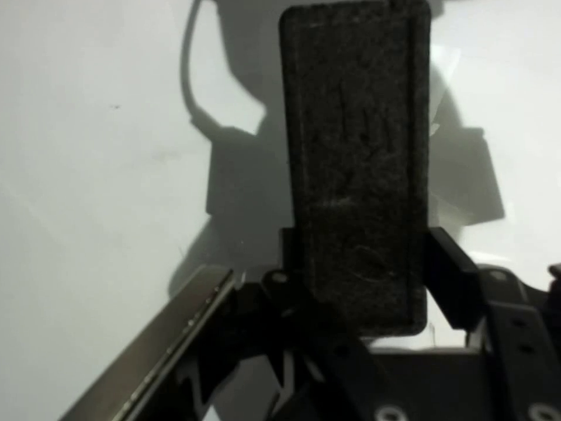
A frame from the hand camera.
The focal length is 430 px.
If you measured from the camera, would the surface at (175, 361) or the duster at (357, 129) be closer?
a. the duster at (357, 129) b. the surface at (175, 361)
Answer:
b
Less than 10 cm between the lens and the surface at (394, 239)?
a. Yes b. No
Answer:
b
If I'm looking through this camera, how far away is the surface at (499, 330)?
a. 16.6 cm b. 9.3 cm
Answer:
b
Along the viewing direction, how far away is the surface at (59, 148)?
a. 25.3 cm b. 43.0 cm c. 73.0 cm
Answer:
a
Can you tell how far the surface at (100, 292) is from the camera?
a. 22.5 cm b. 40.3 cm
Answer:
a
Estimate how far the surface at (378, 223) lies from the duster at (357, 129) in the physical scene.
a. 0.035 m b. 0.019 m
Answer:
a
